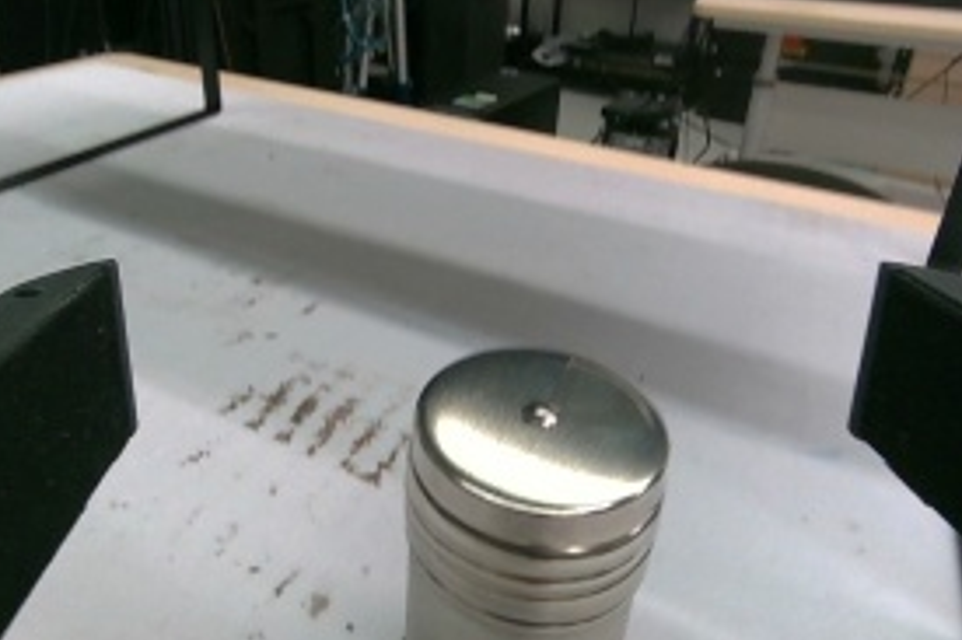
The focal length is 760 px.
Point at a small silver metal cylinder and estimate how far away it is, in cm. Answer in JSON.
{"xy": [536, 515], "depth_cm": 10.4}
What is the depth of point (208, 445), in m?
0.227
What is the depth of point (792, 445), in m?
0.233
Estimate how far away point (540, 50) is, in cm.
317.6
